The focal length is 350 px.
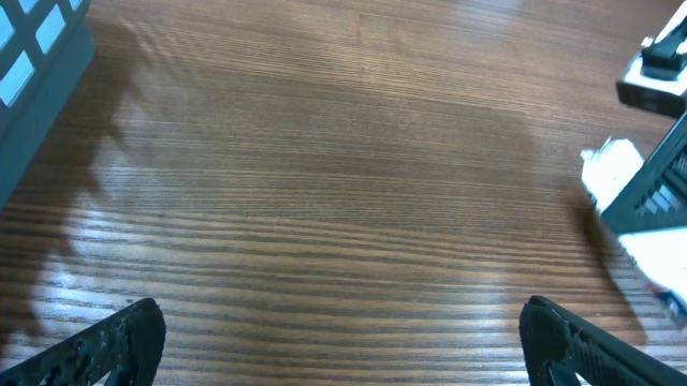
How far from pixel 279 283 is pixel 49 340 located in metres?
0.106

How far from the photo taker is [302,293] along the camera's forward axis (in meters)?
0.192

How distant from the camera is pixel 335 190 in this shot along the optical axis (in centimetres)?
22.9

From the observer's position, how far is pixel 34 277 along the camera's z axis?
0.550 feet

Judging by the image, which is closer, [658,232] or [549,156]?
[658,232]

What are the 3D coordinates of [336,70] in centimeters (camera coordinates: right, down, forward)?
(-0.7, -10.2, 28.7)

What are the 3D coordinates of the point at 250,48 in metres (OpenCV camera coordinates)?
(-0.075, -0.116, 0.277)

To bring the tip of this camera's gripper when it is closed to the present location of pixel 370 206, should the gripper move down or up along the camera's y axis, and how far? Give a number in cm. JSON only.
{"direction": "up", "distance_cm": 2.6}

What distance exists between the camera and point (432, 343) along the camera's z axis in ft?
0.637

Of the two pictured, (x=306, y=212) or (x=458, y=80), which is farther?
(x=458, y=80)

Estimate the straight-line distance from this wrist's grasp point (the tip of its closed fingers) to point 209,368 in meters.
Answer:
0.107

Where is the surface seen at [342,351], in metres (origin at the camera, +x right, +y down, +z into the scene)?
(-0.001, 0.082, 0.182)

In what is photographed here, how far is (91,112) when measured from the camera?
0.715ft

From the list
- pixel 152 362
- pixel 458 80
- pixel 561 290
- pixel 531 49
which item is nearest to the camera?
pixel 152 362

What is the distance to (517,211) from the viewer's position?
25.4 cm

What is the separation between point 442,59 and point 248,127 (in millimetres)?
197

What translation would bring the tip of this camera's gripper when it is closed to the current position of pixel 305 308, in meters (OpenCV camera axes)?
(-0.021, 0.028, 0.093)

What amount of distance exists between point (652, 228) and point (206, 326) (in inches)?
9.78

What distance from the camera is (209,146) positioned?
0.225 meters

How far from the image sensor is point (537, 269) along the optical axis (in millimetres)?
233

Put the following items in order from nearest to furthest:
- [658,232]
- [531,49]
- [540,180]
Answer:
1. [658,232]
2. [540,180]
3. [531,49]

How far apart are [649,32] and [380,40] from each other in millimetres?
400

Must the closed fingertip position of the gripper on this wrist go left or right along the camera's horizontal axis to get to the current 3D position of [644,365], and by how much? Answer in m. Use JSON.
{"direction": "right", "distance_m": 0.054}

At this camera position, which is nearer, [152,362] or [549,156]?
[152,362]

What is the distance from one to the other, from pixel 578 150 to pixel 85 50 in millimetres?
387

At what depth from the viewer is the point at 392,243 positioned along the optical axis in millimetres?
219

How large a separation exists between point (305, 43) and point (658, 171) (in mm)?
258
